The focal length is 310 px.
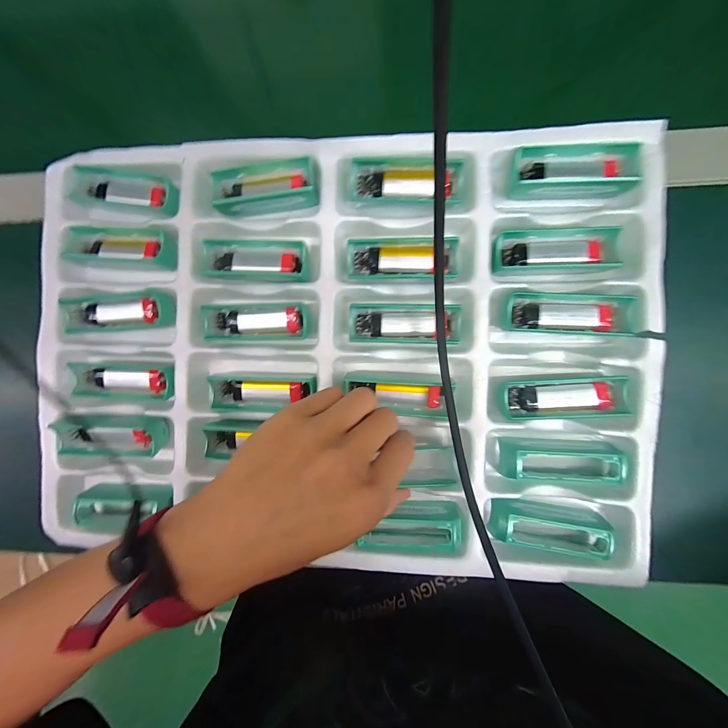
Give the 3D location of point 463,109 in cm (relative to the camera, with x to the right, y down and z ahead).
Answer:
(26.5, -67.9, 82.6)

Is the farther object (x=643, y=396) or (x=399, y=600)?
(x=399, y=600)

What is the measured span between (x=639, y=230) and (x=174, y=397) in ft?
1.162

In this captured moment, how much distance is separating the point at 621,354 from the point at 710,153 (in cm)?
34.0

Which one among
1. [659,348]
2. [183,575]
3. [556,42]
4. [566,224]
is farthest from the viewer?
[556,42]

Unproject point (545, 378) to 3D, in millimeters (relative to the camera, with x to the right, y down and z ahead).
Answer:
(134, 10, 227)

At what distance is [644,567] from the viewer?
0.695 ft

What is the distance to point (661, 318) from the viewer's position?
0.674 ft

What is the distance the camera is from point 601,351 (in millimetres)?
220

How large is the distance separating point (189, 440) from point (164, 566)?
112 millimetres

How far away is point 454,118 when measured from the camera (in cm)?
83.9

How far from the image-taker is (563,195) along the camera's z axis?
22.2 centimetres

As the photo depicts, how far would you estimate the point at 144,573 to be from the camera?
5.40 inches

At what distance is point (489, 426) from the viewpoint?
0.221 metres

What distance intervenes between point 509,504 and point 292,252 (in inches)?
9.76

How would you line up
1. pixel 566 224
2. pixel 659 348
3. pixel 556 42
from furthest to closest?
pixel 556 42 > pixel 566 224 > pixel 659 348

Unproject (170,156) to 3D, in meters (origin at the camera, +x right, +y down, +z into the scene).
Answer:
(-0.151, -0.162, 0.241)

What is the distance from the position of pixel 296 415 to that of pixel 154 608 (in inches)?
4.18

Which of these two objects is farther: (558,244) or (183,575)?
(558,244)

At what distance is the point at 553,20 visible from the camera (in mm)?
665

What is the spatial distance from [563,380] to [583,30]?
89.8 cm

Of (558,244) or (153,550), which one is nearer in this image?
(153,550)

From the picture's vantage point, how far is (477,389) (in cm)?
22.1
